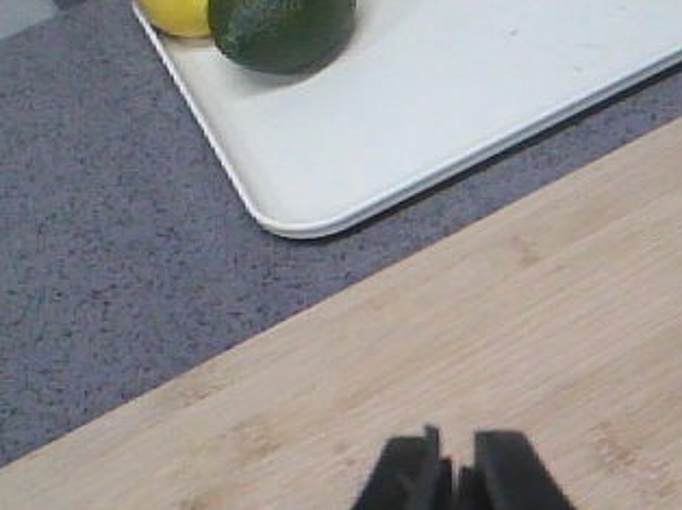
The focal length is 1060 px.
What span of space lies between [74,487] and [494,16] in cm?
31.1

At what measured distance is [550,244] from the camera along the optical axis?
411 mm

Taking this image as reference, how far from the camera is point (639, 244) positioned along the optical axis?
39.8cm

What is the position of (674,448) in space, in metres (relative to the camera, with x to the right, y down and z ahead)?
(0.107, 0.062, 0.335)

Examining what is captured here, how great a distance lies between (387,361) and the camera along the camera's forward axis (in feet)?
1.283

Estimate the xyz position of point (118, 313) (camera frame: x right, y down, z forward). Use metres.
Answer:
(-0.094, 0.025, 0.470)

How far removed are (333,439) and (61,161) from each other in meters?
0.255

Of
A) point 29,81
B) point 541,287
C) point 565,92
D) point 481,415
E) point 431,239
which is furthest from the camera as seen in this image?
point 29,81

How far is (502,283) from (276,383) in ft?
0.304

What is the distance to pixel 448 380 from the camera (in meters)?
0.378

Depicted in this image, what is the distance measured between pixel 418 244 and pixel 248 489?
0.442ft

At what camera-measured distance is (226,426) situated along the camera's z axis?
0.390 metres

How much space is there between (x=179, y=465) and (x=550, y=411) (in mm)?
132

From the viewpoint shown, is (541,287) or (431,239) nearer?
(541,287)

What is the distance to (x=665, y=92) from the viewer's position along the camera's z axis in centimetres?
47.9

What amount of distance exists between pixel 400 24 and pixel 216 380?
0.243 m

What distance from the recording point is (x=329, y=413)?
1.253 ft

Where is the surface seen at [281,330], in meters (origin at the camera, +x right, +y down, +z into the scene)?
(-0.023, 0.029, 0.415)

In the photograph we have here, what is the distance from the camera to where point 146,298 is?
47.2 cm

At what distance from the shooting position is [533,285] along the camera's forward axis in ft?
1.307

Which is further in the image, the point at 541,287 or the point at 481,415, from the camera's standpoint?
the point at 541,287

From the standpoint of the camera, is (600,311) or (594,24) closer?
(600,311)

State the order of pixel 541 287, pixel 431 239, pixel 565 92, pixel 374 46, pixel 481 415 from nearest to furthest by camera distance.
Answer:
pixel 481 415 → pixel 541 287 → pixel 431 239 → pixel 565 92 → pixel 374 46
